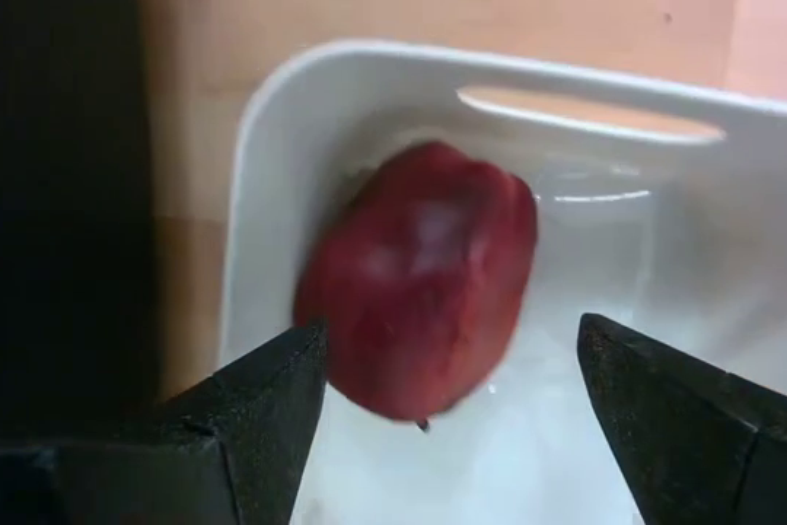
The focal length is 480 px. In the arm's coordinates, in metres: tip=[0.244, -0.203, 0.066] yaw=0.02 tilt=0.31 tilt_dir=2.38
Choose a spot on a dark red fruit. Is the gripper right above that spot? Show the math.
Dark red fruit: at (421, 298)
Spot straight below the gripper: (473, 324)
Error right in the image: about -0.013 m
Error up in the image: about 0.007 m
Image right, in the arm's axes = (cos(yaw), sin(yaw)) = (cos(0.02), sin(0.02)) = (1.000, 0.020)
Image up, in the arm's axes = (-sin(yaw), cos(yaw)) = (-0.020, 1.000)
Move = error right * image right + error up * image up = -0.013 * (1.000, 0.020) + 0.007 * (-0.020, 1.000) = (-0.013, 0.007) m
New position = tip + move = (0.244, -0.203) + (-0.013, 0.007) = (0.231, -0.196) m
Distance to move = sqrt((-0.013)^2 + 0.007^2) = 0.015 m
Lined up (within 0.02 m)? 0.015 < 0.02, so yes
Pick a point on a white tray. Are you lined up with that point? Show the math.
White tray: at (714, 292)
Spot straight below the gripper: (473, 324)
Error right in the image: about 0.077 m
Error up in the image: about -0.001 m
Image right, in the arm's axes = (cos(yaw), sin(yaw)) = (cos(0.02), sin(0.02)) = (1.000, 0.020)
Image up, in the arm's axes = (-sin(yaw), cos(yaw)) = (-0.020, 1.000)
Move = error right * image right + error up * image up = 0.077 * (1.000, 0.020) + (-0.001) * (-0.020, 1.000) = (0.077, 0.001) m
New position = tip + move = (0.244, -0.203) + (0.077, 0.001) = (0.321, -0.202) m
Distance to move = sqrt(0.077^2 + 0.001^2) = 0.077 m
Lined up (within 0.02 m)? 0.077 >= 0.02, so no
